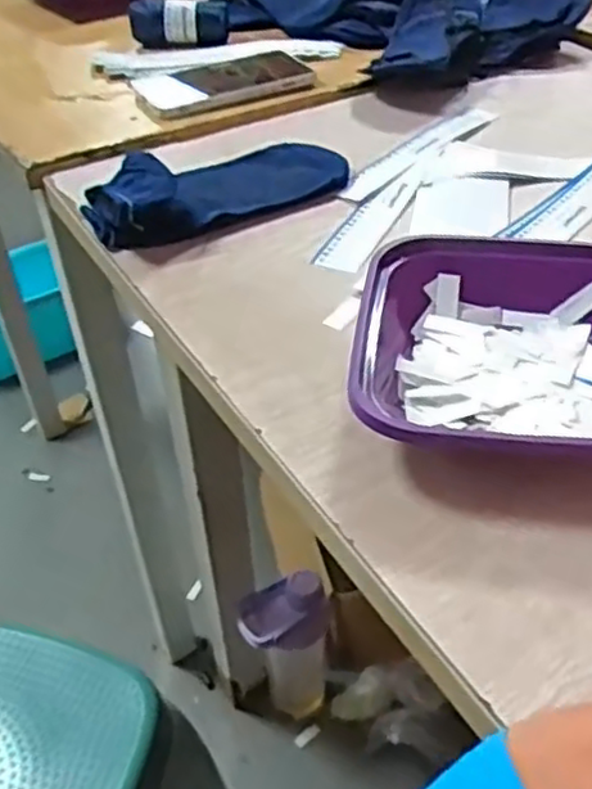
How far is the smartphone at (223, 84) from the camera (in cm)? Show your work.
Opposite edges: (137, 103), (311, 69)
Real size parallel to the image plane ≈ 17.1 cm
Apparent size = √((311 - 137)² + (103 - 69)²) = 177 px
Focal length ≈ 840 px
Depth = focal length · real size / apparent size = 840 · 17.1 / 177 = 81.2 cm
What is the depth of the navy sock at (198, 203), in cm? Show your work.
Opposite edges: (82, 205), (349, 181)
Real size parallel to the image plane ≈ 20.4 cm
Apparent size = √((349 - 82)² + (205 - 181)²) = 268 px
Depth = focal length · real size / apparent size = 840 · 20.4 / 268 = 63.9 cm
